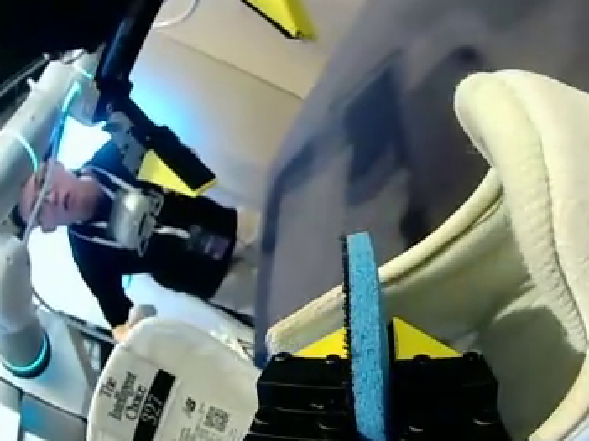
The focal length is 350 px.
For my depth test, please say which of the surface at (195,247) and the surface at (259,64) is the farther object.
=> the surface at (259,64)
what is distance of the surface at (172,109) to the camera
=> 1.91 meters
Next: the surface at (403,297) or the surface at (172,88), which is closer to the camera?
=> the surface at (403,297)
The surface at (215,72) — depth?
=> 1.84 meters
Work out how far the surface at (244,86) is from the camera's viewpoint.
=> 1.89 meters
